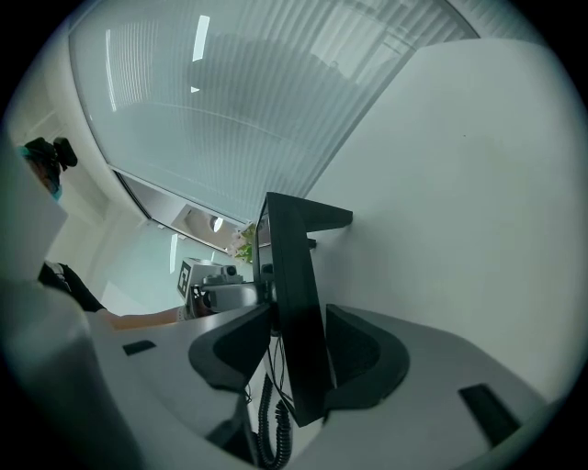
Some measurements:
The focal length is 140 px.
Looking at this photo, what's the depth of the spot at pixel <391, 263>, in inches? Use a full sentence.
From the viewpoint of this photo, the spot at pixel <391, 263> is 4.5 inches away.
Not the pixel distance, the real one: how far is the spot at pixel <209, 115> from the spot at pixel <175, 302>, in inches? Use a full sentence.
distance from the spot at pixel <209, 115> to the spot at pixel <175, 302> is roughly 69.2 inches
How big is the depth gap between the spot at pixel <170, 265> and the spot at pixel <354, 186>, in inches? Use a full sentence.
Relative to the spot at pixel <354, 186>, the spot at pixel <170, 265> is further back by 41.0 inches.
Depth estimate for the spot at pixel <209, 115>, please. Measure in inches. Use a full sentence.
The distance from the camera to the spot at pixel <209, 115> is 12.4 inches.
